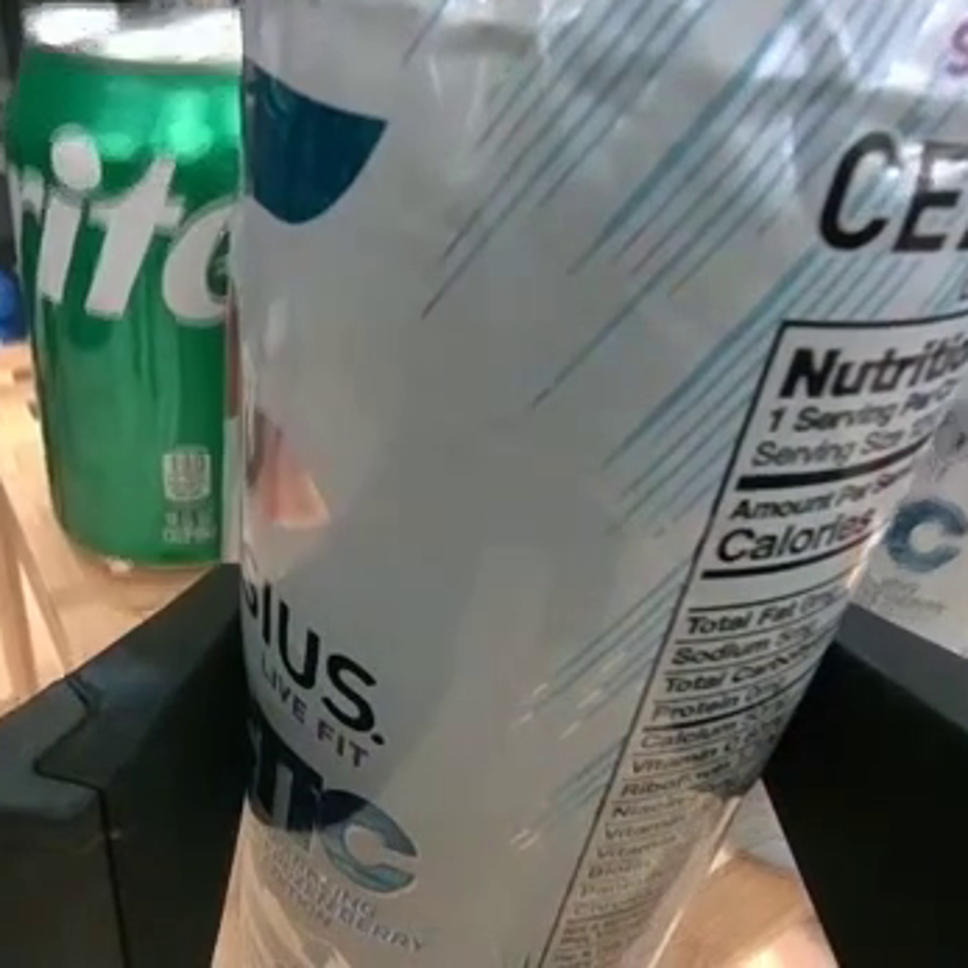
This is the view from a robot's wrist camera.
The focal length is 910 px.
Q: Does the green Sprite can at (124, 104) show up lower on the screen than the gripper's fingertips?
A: No.
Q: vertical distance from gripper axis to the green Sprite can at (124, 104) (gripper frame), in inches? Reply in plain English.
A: Move 2.3 inches up.
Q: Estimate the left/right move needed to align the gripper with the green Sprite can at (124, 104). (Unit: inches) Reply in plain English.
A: It comes to 2.7 inches to the left.
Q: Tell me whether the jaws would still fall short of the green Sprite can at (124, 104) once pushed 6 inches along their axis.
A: No.
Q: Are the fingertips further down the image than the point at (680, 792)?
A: No.
